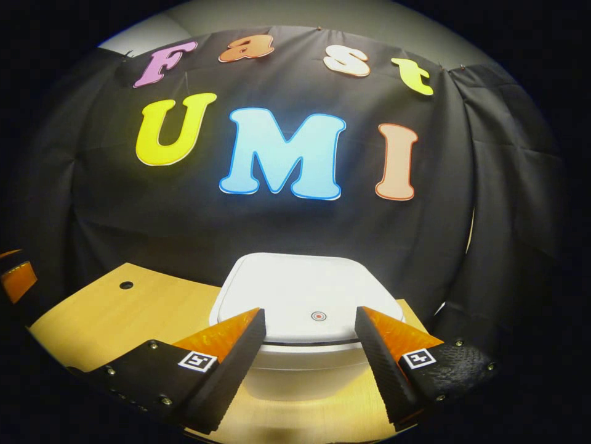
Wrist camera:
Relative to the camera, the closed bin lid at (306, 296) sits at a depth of 7.3 in.
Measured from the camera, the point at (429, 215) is 23.3 in away.
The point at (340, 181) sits 21.6 in from the camera.
